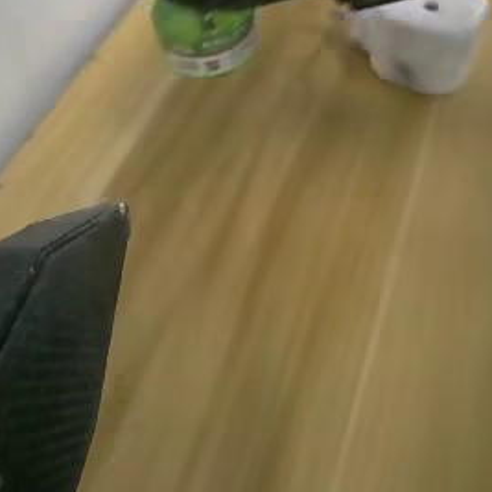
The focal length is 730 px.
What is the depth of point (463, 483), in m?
0.248
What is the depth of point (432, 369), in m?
0.276
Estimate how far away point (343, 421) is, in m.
0.263
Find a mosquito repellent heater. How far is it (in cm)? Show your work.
Position in the image: (422, 39)
Edges: (370, 63), (489, 17)
Span in pixels = √((489 - 370)² + (63 - 17)²) = 128 px
True span ≈ 6.6 cm
Depth = focal length · true span / span in pixels = 730 · 6.6 / 128 = 37.6 cm
